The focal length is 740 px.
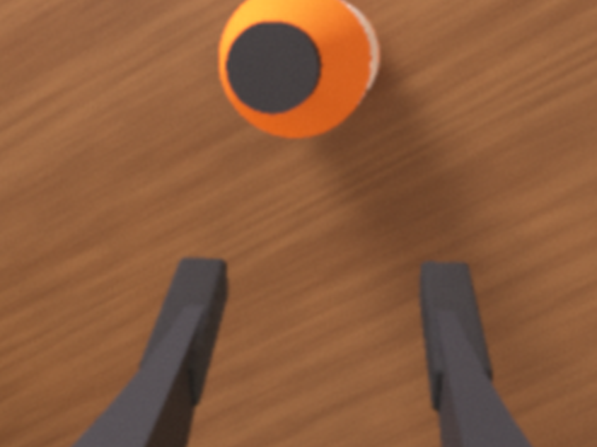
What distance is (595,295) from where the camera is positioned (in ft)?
1.322

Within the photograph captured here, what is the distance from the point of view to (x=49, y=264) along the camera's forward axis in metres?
0.444

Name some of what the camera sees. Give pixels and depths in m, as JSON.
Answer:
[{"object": "bottle", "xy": [291, 61], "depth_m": 0.232}]

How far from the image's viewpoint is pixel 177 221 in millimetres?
426

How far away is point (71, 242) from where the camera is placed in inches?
17.26

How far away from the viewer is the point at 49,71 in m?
0.415
